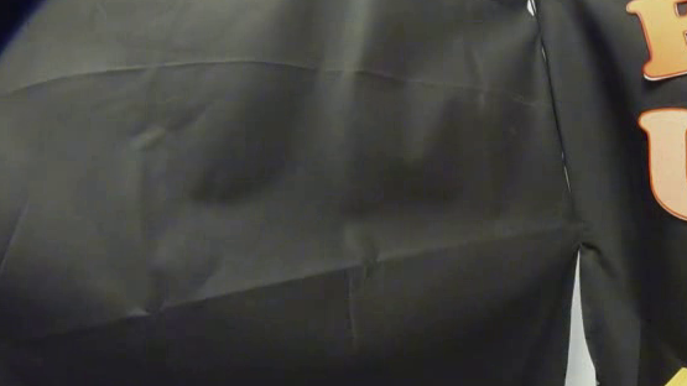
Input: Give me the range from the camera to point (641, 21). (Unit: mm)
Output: That's 809 mm.
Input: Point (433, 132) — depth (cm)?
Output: Somewhere near 82.9 cm.
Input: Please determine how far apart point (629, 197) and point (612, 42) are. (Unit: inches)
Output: Straight line: 21.9 in.
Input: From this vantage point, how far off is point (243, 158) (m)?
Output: It's 0.622 m away.
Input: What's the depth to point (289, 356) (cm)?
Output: I'd say 60.0 cm.
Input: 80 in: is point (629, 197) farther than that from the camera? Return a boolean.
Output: false
